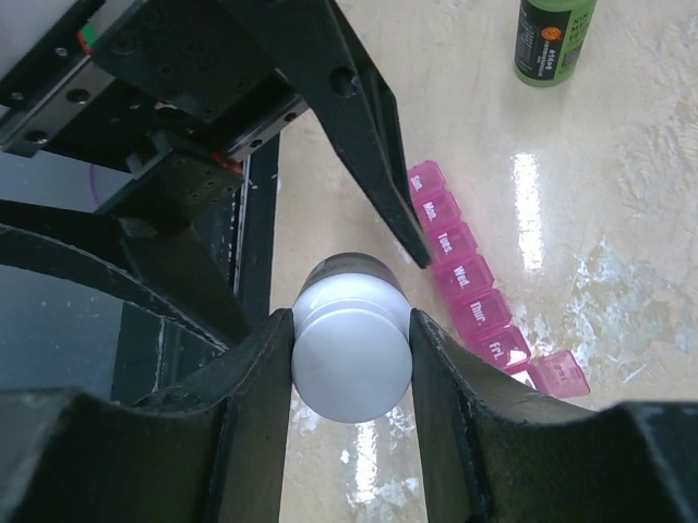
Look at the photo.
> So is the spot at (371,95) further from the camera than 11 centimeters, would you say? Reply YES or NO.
YES
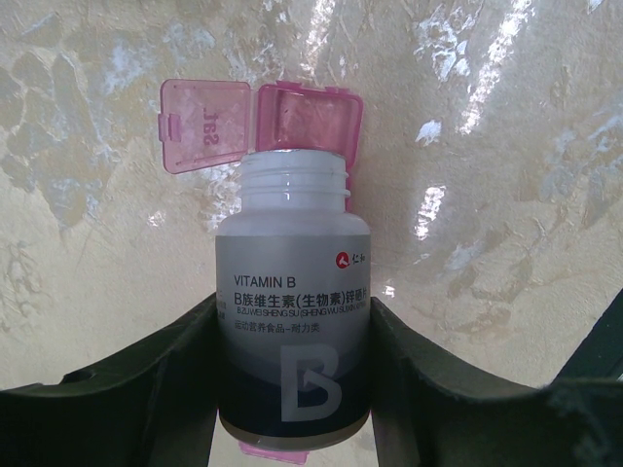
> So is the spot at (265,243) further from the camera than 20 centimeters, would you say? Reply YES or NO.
NO
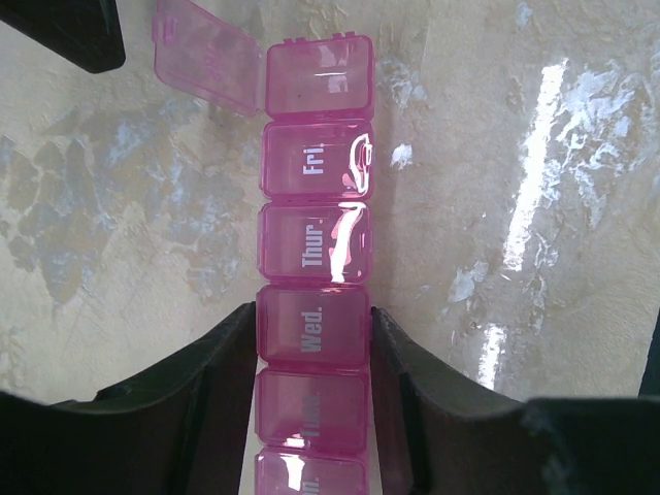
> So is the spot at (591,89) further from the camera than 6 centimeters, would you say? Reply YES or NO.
YES
